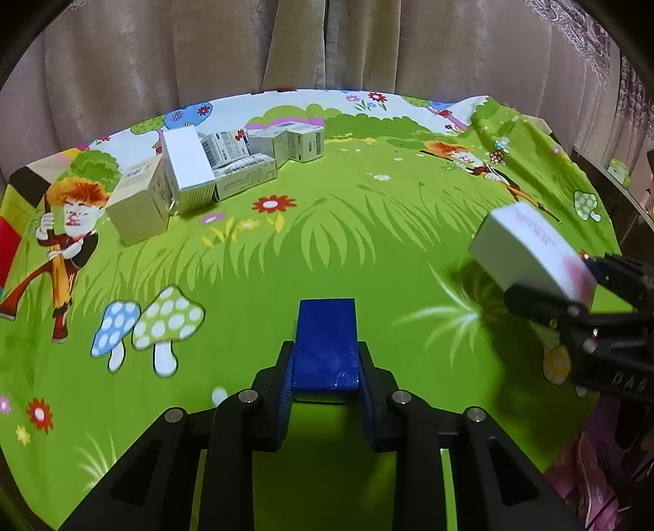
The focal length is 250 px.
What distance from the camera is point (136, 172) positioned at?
19.1 cm

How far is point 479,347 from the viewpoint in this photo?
130 millimetres

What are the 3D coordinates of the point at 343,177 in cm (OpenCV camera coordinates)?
(2.2, -11.4, 25.8)

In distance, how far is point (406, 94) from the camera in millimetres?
457

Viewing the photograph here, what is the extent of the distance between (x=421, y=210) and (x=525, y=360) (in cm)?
16.1

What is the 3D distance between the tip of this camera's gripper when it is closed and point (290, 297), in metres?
0.040

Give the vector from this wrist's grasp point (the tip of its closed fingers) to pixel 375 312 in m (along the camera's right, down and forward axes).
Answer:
(0.031, -0.016, 0.017)

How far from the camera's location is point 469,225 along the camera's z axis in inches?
8.20

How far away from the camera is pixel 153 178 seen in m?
0.180

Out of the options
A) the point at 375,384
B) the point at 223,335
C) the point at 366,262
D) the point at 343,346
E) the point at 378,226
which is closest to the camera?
the point at 375,384

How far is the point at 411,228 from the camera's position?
0.199 meters

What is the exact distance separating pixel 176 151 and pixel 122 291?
0.436 ft

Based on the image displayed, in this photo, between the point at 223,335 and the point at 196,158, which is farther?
the point at 196,158

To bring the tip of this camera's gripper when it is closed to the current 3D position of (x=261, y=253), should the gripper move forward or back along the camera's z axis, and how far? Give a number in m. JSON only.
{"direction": "forward", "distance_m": 0.049}

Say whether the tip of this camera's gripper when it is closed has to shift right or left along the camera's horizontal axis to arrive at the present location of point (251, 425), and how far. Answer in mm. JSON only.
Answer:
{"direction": "left", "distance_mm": 22}

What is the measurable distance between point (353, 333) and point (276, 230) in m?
0.119

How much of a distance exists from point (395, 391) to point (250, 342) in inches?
3.30

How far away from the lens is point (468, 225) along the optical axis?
0.680 ft

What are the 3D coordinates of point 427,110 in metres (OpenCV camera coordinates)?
(0.246, -0.404, 0.457)

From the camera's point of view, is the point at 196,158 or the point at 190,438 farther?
the point at 196,158

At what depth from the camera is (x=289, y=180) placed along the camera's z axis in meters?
0.256

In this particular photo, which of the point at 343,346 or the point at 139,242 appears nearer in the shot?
the point at 343,346

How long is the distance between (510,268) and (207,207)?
0.840ft

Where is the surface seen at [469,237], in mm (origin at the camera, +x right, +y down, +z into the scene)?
(131, -40, 197)

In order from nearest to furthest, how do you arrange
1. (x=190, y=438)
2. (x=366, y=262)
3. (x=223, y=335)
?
(x=190, y=438), (x=223, y=335), (x=366, y=262)

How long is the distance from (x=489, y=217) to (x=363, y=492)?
15.7cm

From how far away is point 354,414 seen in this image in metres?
0.109
